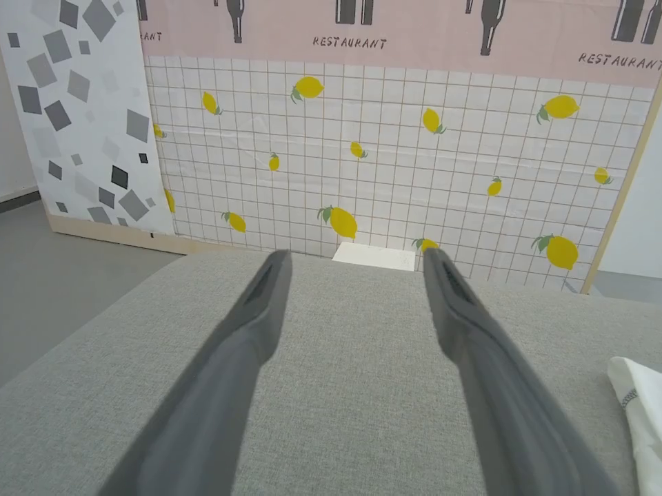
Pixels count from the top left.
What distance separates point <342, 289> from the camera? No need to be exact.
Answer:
about 16 in
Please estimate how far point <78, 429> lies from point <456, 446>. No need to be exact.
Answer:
about 11 in
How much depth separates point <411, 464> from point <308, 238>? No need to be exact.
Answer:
about 33 in
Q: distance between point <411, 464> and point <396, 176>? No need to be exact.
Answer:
about 30 in
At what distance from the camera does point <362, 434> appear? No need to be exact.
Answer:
about 10 in
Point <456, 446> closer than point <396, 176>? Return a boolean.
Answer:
true
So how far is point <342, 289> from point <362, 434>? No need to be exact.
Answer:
about 7 in
